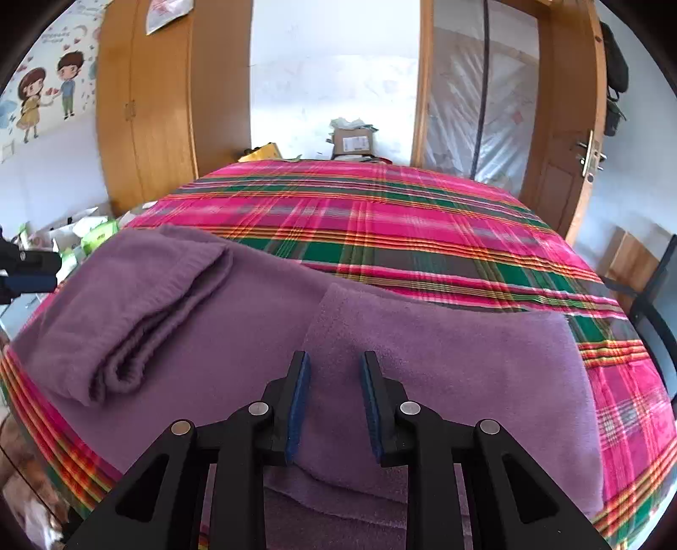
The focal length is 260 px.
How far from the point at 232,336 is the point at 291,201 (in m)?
0.259

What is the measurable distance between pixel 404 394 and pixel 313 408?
41mm

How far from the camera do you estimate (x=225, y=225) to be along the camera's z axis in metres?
0.294

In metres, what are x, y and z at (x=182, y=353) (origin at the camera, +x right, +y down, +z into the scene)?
(-0.093, 0.037, 0.132)

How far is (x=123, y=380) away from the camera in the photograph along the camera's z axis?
0.101 meters

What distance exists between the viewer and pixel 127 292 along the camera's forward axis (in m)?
0.145

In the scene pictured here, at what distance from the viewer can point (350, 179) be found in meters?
0.458

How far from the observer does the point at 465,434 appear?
0.066 meters

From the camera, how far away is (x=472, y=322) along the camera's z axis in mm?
136

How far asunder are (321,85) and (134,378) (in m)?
1.512

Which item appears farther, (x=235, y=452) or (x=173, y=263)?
(x=173, y=263)

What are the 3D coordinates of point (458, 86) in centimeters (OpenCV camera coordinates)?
(74.1, -126.8, 111.8)

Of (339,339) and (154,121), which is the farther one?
(154,121)

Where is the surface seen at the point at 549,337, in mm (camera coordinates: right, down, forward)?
(132, 29, 122)

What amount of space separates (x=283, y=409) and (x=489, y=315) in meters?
0.130

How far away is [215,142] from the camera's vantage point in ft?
3.326

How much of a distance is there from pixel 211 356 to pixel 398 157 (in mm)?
1430

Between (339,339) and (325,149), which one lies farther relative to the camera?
(325,149)

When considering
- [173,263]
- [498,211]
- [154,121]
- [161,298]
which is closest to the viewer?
[161,298]

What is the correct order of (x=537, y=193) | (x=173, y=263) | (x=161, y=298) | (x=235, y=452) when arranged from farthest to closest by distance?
(x=537, y=193)
(x=173, y=263)
(x=161, y=298)
(x=235, y=452)

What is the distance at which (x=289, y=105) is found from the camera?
118.1 cm

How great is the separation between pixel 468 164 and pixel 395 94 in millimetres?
702

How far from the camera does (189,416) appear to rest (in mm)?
103
